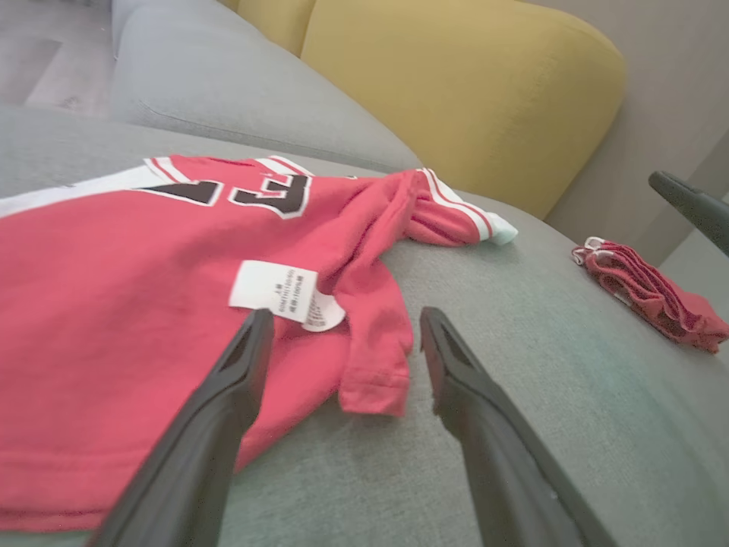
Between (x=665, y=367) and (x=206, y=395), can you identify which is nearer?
(x=206, y=395)

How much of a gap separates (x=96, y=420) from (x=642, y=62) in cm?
98.9

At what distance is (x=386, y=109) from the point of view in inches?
37.18

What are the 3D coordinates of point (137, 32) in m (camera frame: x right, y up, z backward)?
(-0.473, 0.504, -0.750)

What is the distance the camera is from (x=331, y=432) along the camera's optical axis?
15.1 centimetres

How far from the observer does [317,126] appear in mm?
648

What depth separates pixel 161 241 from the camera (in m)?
0.155

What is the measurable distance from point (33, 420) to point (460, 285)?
260 mm

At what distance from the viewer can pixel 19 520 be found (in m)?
0.089

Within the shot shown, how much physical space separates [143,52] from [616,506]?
861 millimetres

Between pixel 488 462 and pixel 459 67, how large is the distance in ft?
2.793

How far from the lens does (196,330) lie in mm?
147

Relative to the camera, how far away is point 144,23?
2.740 ft

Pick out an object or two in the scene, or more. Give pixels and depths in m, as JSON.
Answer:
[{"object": "garment", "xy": [48, 304], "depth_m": 0.118}]

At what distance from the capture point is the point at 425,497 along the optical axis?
0.491ft

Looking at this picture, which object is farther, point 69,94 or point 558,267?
point 69,94

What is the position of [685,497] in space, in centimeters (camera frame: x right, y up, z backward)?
(20.0, -13.9, -22.5)

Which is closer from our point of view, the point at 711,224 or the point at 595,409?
the point at 711,224
